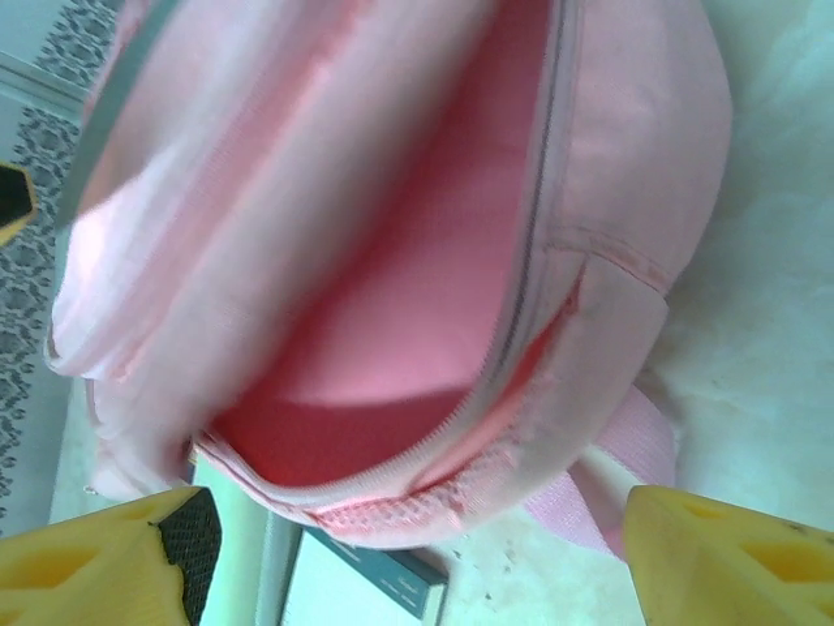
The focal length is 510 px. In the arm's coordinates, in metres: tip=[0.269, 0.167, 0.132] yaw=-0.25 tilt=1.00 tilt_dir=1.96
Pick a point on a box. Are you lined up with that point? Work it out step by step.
Box: at (352, 587)
Going straight down, the gripper lands at: (653, 491)
Offset right in the image ≈ -0.143 m
Offset up in the image ≈ -0.047 m
Image right, in the arm's axes = (cos(yaw), sin(yaw)) = (cos(-0.25), sin(-0.25)) = (0.969, -0.247)
Image up, in the arm's axes = (-sin(yaw), cos(yaw)) = (0.247, 0.969)
Move = offset right · image right + offset up · image up = -0.143 · (0.969, -0.247) + (-0.047) · (0.247, 0.969) = (-0.150, -0.010) m
Goal = tip + move = (0.269, 0.167) + (-0.150, -0.010) = (0.119, 0.157) m
Distance to move = √((-0.150)² + (-0.010)²) = 0.150 m
Lined up (within 0.02 m)? 0.150 ≥ 0.02, so no
